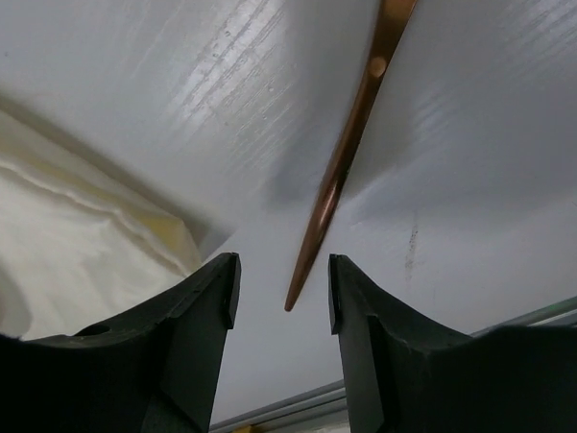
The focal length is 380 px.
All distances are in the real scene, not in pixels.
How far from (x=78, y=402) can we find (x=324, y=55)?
112 millimetres

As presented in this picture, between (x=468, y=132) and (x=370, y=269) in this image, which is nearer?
(x=468, y=132)

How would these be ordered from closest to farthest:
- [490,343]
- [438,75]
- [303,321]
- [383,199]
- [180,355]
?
1. [490,343]
2. [180,355]
3. [438,75]
4. [383,199]
5. [303,321]

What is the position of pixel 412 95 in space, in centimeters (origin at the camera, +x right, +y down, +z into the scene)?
(4.1, -4.0, 12.4)

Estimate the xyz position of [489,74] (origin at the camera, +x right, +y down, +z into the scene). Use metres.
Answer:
(0.063, -0.045, 0.115)

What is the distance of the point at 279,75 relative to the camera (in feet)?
0.42

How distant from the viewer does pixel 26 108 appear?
15.8 cm

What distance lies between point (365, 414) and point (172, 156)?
124mm

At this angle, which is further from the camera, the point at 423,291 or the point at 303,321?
the point at 303,321

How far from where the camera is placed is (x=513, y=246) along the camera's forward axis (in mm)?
158

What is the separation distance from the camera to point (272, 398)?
307 millimetres

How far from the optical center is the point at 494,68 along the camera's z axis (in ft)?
0.37

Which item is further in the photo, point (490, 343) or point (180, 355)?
point (180, 355)

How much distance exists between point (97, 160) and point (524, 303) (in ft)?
0.70

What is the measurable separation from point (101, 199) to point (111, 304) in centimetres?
10.4

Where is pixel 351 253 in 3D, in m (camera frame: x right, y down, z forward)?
(0.030, 0.018, 0.179)

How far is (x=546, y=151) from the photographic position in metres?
0.13

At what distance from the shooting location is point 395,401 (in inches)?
2.35

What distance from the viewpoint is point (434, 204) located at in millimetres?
152

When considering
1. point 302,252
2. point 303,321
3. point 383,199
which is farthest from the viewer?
point 303,321

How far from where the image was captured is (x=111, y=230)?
0.17 meters

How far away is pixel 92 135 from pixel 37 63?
32mm

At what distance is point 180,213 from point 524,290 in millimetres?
168
